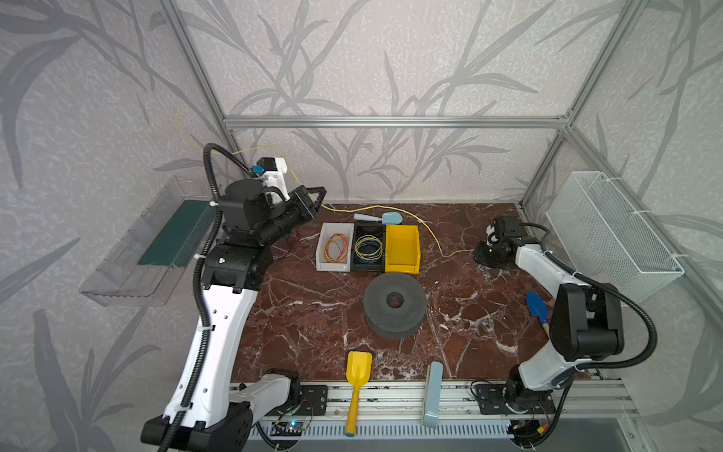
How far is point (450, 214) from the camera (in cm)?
120.5
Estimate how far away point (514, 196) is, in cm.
126.1
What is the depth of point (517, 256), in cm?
66.8
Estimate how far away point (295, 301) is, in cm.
93.9
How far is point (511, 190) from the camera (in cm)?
123.8
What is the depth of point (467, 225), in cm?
116.0
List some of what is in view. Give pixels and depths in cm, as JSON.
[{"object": "grey perforated cable spool", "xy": [411, 313], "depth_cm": 84.7}, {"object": "black storage bin", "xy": [375, 229], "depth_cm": 108.1}, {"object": "white storage bin", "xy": [334, 248], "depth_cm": 103.9}, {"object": "aluminium frame rail", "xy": [553, 123], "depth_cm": 96.7}, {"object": "orange and red cable coil", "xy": [336, 250], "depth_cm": 101.3}]
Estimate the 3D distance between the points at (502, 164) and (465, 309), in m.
0.615
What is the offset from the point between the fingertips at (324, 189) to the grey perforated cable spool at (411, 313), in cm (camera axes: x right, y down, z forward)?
22.1, 34.7, 22.6
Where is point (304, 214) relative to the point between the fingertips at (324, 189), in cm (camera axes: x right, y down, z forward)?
-2.3, 6.0, -8.1
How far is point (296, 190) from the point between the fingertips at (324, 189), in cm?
10.8
